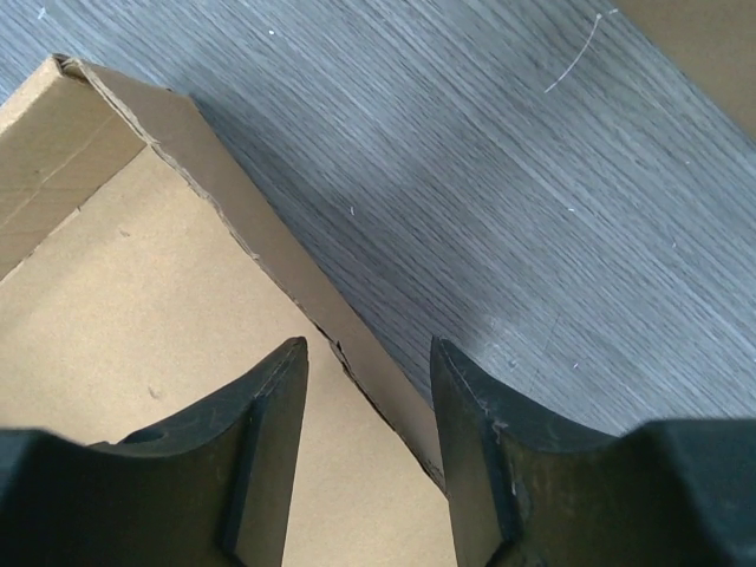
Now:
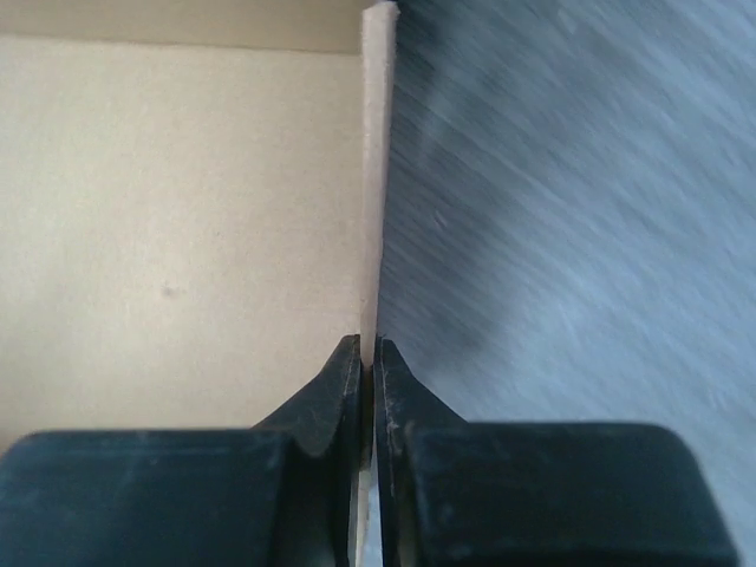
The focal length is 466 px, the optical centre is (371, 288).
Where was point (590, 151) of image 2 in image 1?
hidden
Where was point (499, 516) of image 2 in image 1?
on the gripper
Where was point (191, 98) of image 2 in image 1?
out of view
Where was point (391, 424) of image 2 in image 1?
on the gripper
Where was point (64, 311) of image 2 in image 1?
out of view
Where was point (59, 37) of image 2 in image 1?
out of view
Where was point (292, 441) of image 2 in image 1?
on the gripper
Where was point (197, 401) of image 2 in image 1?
out of view
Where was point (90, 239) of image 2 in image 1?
out of view
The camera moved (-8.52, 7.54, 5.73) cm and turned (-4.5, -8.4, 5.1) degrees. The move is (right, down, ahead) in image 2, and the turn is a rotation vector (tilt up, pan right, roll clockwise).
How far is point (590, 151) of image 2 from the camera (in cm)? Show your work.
Match in image 1: hidden, so can't triangulate
Estimated depth: about 14.6 cm
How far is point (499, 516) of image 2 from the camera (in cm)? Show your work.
Match in image 1: it moves with the camera, so can't triangulate
Estimated depth: about 3.0 cm
